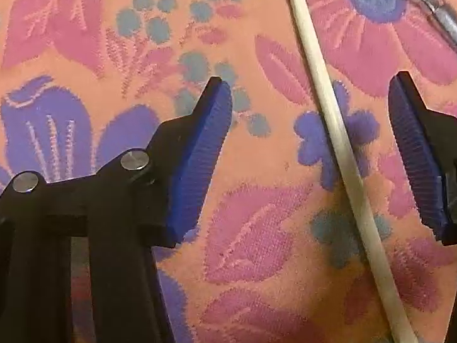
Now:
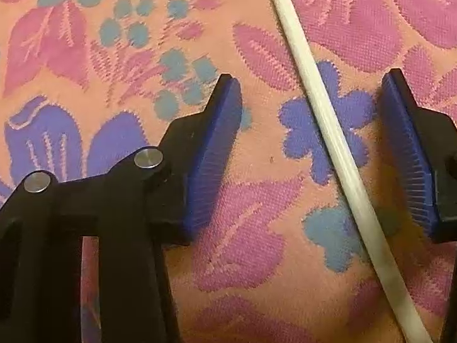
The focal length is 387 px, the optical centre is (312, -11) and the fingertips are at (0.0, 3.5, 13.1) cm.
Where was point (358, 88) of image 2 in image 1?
[364, 109]
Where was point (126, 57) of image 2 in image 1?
[145, 51]
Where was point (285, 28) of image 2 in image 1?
[305, 46]
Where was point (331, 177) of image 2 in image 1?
[337, 185]
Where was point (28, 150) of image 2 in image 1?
[27, 132]
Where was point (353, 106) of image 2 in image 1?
[359, 125]
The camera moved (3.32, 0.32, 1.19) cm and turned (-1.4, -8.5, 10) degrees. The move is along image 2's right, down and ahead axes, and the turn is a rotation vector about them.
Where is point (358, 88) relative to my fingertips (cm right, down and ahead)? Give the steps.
Match in image 1: (364, 109)
Lens distortion: small
With the camera's turn undone = (364, 109) rotated by (1.4, 8.5, -10) degrees = (443, 87)
Shift in x = 443 - 358 = 85 px
Pixels from centre = 443 - 312 = 131 px
Depth = (focal length * move right - pixels from centre * move ahead) / shift = (387 * 3.32 - 131 * 1.19) / 85 = (1284.84 - 155.89) / 85 = 1128.95 / 85 = 13.3 cm
Right of the camera = (x - centre x) * depth / focal length = (358 - 312) * 13.3 / 387 = 1.6 cm
Down from the camera = (y - centre y) * depth / focal length = (88 - (-11)) * 13.3 / 387 = 3.4 cm
From the fingertips = (right, down, depth) - fingertips = (1.6, 3.4, 13.3) - (0.0, 3.5, 13.1) = (1.6, -0.1, 0.2) cm
Would the fingertips close on that exact spot? yes
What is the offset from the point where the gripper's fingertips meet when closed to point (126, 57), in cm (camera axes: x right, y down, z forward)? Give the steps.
Match in image 1: (145, 51)
Lens distortion: large, but it mostly cancels out here
With the camera's turn undone = (145, 51) rotated by (1.4, 8.5, -10) degrees = (221, 60)
Shift in x = 221 - 126 = 95 px
Pixels from centre = 221 - 312 = -91 px
Depth = (focal length * move right - pixels from centre * move ahead) / shift = (387 * 3.32 - (-91) * 1.19) / 95 = (1284.84 - (-108.29)) / 95 = 1393.13 / 95 = 14.7 cm
Right of the camera ~ -7.8 cm
Down from the camera ~ 2.8 cm
From the fingertips = (right, down, depth) - fingertips = (-7.8, 2.8, 14.7) - (0.0, 3.5, 13.1) = (-7.8, -0.7, 1.6) cm
Would the fingertips close on that exact spot? no
